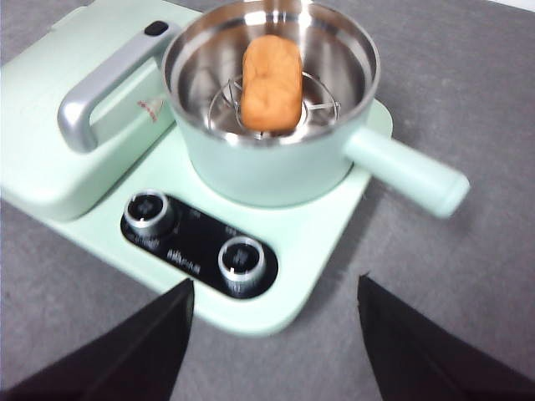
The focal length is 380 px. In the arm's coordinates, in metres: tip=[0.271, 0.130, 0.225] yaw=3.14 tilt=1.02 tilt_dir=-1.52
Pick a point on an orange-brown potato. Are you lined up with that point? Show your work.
Orange-brown potato: at (269, 81)
Where the gripper would land if lowered straight down: (294, 399)
Error right in the image ≈ -0.009 m
Error up in the image ≈ 0.179 m
Image right, in the arm's axes = (cos(yaw), sin(yaw)) = (cos(3.14), sin(3.14)) = (-1.000, 0.002)
Image up, in the arm's axes = (-sin(yaw), cos(yaw)) = (-0.002, -1.000)
Move = error right · image right + error up · image up = -0.009 · (-1.000, 0.002) + 0.179 · (-0.002, -1.000) = (0.009, -0.179) m
Target = tip + move = (0.271, 0.130) + (0.009, -0.179) = (0.280, -0.049) m
Length of the move = √(0.009² + (-0.179)²) = 0.179 m
Lined up (within 0.02 m)? 0.179 ≥ 0.02, so no
